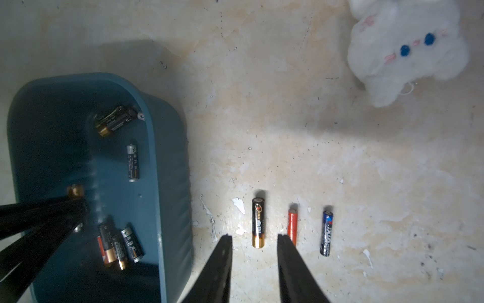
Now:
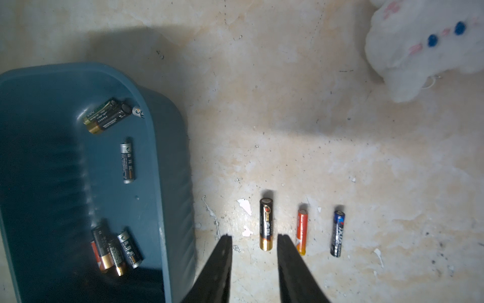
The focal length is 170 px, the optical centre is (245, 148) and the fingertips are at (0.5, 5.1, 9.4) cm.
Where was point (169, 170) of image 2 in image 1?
[166, 169]
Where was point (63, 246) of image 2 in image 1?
[72, 240]
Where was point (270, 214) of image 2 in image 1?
[262, 213]
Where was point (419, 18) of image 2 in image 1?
[391, 30]
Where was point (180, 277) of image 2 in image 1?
[175, 271]
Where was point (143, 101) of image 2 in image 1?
[145, 107]
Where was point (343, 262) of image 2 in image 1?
[333, 262]
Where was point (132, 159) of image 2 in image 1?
[137, 159]
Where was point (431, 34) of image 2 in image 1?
[403, 45]
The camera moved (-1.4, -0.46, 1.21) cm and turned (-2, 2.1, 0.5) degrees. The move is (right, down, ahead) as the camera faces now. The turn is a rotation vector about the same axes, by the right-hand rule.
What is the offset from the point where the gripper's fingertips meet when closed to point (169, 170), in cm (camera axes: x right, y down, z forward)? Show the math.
Same point in image 1: (166, 169)
Lens distortion: small
Without the rotation = (166, 169) rotated by (2, -2.1, -0.5) degrees = (159, 164)
Parallax in x = 159 - 169 = -10 px
Pixels from centre = 159 - 245 = -86 px
Depth = (focal length * move right - pixels from centre * move ahead) / parallax = (170 * (-1.4) - (-86) * 1.21) / (-10) = (-238 - (-104.06)) / (-10) = -133.94 / (-10) = 13.4 cm
Right of the camera ≈ -6.1 cm
Down from the camera ≈ 1.6 cm
Offset = (right, down, depth) - fingertips = (-6.1, 1.6, 13.4) - (0.5, 5.1, 9.4) = (-6.6, -3.5, 4.0) cm
Between the fingers? no
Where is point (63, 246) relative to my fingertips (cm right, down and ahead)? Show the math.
Same point in image 1: (72, 240)
Lens distortion: small
Without the rotation = (72, 240) rotated by (2, -2.1, -0.5) degrees = (63, 237)
Parallax in y = 237 - 246 = -9 px, too small to triangulate
Depth by eye ≈ 18.8 cm
Right of the camera ≈ -20.2 cm
Down from the camera ≈ 10.1 cm
Offset = (right, down, depth) - fingertips = (-20.2, 10.1, 18.8) - (0.5, 5.1, 9.4) = (-20.7, 5.0, 9.4) cm
Between the fingers? no
